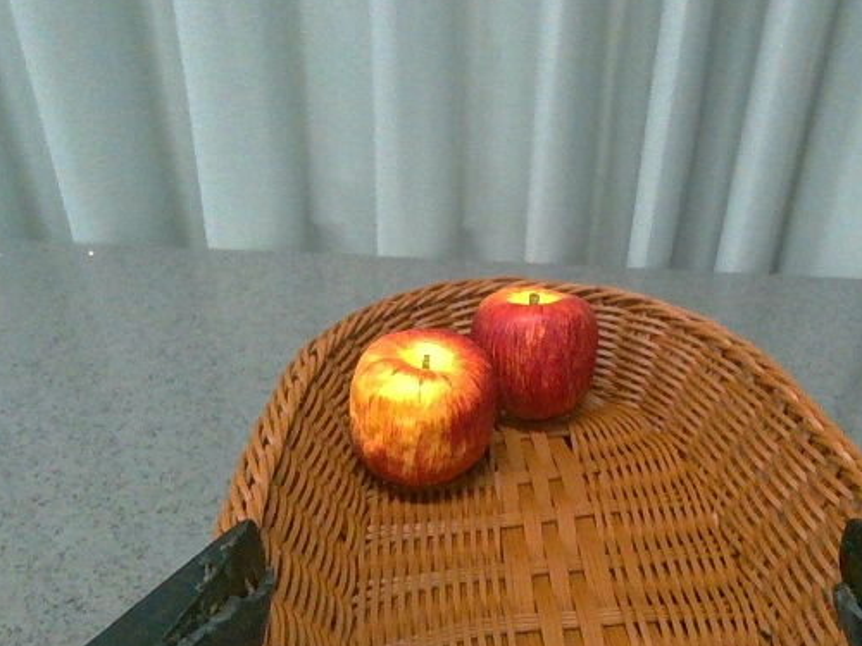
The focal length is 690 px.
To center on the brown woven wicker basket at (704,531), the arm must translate right.
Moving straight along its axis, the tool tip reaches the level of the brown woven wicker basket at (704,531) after 155 mm.
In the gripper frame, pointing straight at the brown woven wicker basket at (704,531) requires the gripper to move down.
